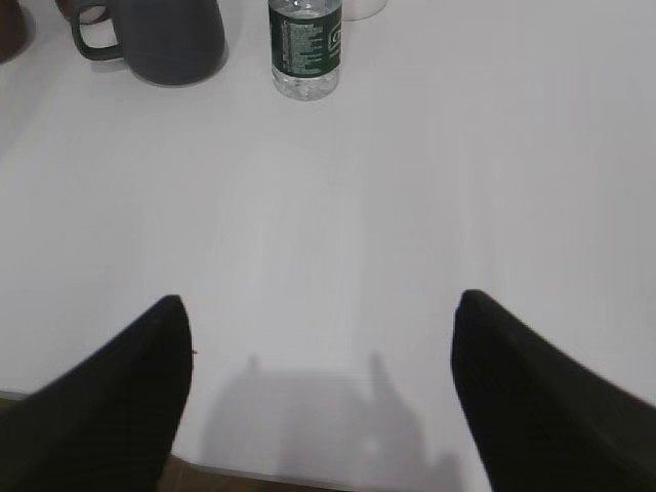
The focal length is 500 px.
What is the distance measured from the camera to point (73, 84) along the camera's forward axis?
0.415 metres

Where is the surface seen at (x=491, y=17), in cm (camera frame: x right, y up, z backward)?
(14.9, 19.3, -46.8)

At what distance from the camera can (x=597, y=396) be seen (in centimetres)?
7.7

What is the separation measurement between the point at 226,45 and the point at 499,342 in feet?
1.347

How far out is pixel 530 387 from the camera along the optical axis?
0.085 meters

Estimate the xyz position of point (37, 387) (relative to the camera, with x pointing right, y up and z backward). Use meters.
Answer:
(-0.157, -0.086, -0.272)

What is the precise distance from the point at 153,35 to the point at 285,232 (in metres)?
0.186

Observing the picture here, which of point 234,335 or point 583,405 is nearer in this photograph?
point 583,405

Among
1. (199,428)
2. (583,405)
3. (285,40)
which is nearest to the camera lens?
(583,405)

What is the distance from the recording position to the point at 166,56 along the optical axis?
0.396 meters

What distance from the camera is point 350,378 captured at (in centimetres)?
27.3

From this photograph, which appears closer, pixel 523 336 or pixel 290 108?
pixel 523 336

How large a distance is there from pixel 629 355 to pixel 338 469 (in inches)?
6.72

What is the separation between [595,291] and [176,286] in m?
0.251

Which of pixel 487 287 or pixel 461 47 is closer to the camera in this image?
pixel 487 287

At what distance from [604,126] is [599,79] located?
5.7cm

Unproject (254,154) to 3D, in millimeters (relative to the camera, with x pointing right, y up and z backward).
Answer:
(-55, 53, -368)

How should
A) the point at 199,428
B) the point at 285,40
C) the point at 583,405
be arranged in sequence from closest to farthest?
the point at 583,405
the point at 199,428
the point at 285,40

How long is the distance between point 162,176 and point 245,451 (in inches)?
7.72

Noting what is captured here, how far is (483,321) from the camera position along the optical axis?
10.3cm

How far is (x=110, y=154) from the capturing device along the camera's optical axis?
0.370m

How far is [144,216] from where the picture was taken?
33.6 cm

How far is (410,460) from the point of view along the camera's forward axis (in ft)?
0.817
